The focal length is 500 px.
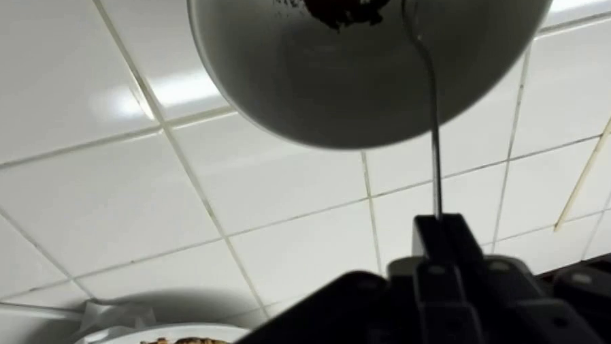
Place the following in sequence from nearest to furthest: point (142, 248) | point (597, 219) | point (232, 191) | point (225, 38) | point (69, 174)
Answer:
point (225, 38) → point (69, 174) → point (232, 191) → point (142, 248) → point (597, 219)

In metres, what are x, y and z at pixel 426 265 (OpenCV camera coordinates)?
(0.031, 0.024, 0.127)

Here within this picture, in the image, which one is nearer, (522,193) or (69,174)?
(69,174)

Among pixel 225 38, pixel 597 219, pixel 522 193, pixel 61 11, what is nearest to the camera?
pixel 225 38

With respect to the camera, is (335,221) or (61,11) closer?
(61,11)

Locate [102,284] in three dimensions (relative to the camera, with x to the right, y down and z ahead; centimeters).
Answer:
(-15.4, 8.6, 39.5)

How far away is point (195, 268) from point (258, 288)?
63mm

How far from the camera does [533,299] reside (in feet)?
0.343

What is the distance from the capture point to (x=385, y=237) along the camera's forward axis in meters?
0.416

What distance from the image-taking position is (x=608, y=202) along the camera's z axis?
440 mm

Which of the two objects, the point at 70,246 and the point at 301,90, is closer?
the point at 301,90

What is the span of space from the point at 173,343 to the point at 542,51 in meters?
0.365

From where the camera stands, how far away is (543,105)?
337mm

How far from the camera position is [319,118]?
25.1 cm

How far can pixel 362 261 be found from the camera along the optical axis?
0.435 meters

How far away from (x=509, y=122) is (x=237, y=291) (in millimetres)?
263

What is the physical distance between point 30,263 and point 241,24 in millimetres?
245

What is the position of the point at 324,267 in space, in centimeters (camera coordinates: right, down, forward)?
(1.7, 8.3, 43.2)

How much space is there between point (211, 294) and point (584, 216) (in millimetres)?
349

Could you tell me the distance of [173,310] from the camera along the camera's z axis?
436 mm

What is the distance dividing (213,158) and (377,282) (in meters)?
0.219

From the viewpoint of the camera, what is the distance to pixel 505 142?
357 mm

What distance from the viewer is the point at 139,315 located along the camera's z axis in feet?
1.375
